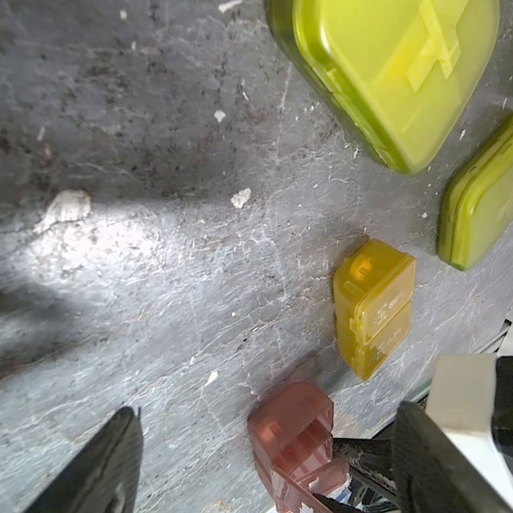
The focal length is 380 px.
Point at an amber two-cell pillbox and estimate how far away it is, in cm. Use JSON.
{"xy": [374, 307], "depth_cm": 16.3}
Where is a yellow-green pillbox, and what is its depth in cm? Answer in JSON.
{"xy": [395, 28], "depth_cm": 10.5}
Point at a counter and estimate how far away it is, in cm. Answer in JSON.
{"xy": [18, 128], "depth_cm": 7.5}
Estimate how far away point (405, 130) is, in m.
0.129
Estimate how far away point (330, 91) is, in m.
0.112
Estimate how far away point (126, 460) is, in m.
0.085
